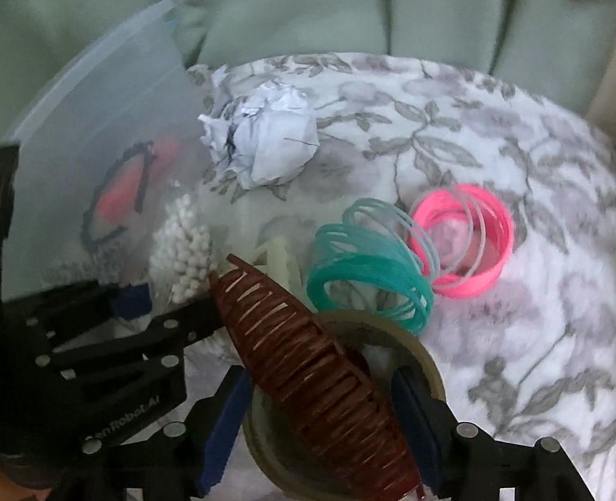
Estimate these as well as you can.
* **nearest pick (the spot at 173,299, the spot at 259,172):** the spot at 173,299
* **the spot at 458,437 z distance from camera:** 6.2 cm
* **distance between the spot at 436,185 and the spot at 458,437:** 17.4 cm
* **depth of the spot at 104,213:** 17.3 cm
* **the spot at 217,125 distance from lens:** 19.1 cm
* **estimated 3D distance, the spot at 104,213 to the spot at 259,172:** 11.4 cm
* **closer to viewer the spot at 436,185 vs the spot at 521,356:** the spot at 521,356
